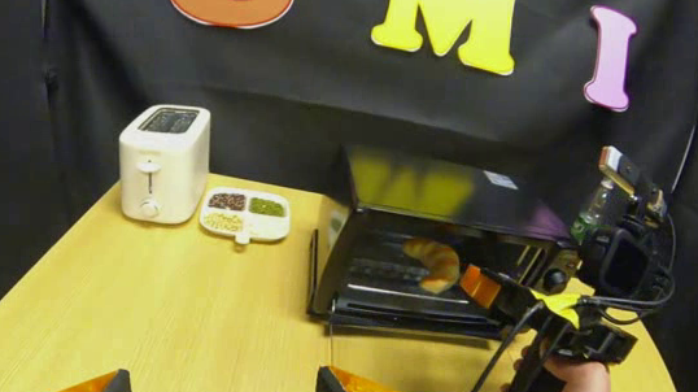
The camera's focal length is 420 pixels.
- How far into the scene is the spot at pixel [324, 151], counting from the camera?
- 0.88 m
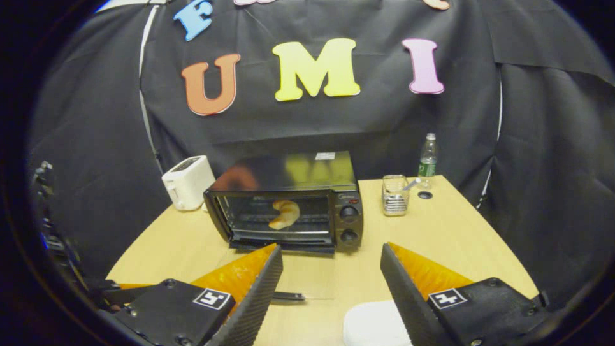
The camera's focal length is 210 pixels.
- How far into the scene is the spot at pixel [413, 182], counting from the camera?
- 0.48 m
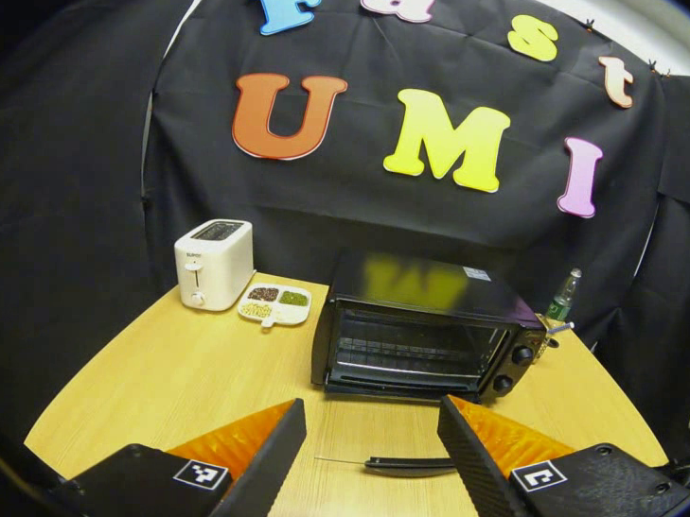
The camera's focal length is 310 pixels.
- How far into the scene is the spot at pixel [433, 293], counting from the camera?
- 0.40 m
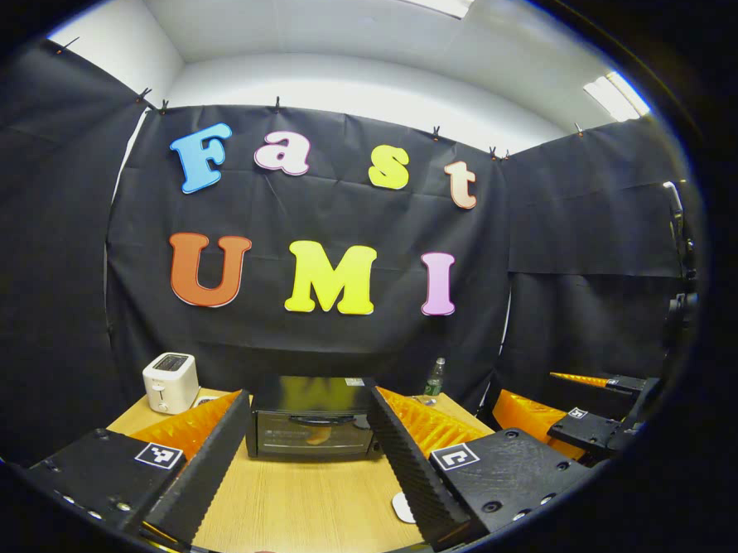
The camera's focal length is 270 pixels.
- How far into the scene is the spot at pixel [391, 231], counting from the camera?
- 1.02 m
